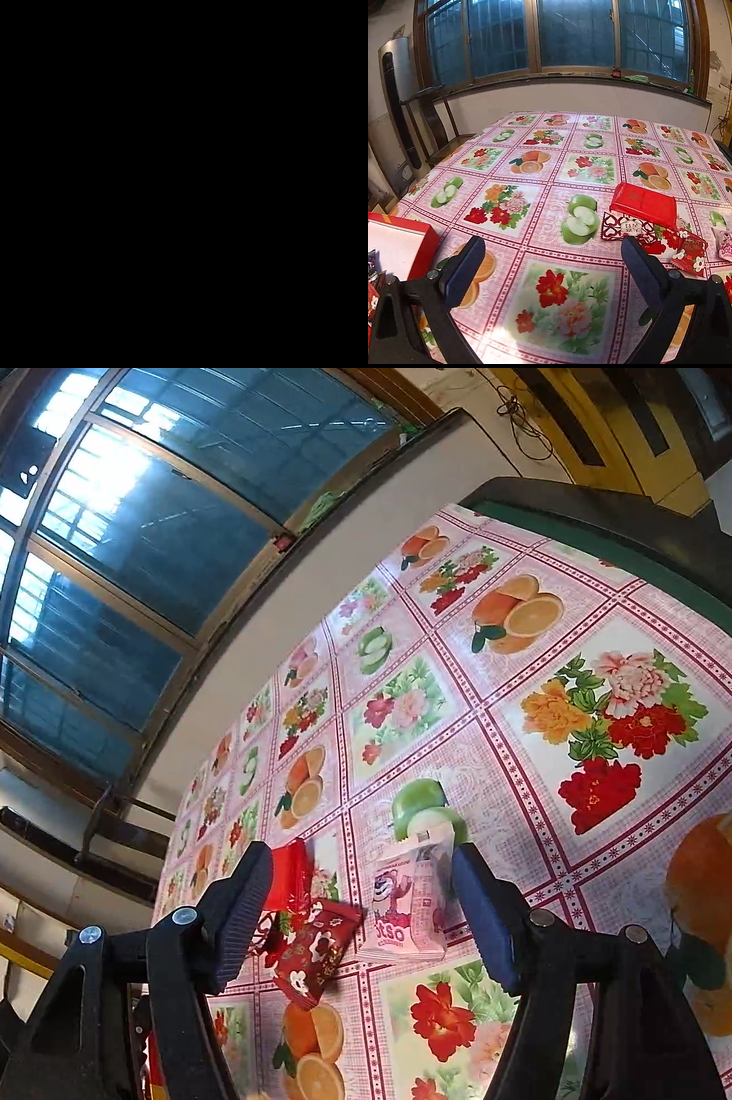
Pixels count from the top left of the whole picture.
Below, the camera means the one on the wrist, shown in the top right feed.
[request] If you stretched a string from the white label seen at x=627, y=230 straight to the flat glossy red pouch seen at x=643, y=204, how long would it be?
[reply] 5.2 cm
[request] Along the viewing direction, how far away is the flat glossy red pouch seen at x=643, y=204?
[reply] 20.7 cm
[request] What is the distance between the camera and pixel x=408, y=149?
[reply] 128.3 cm
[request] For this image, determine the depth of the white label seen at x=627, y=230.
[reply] 18.1 cm
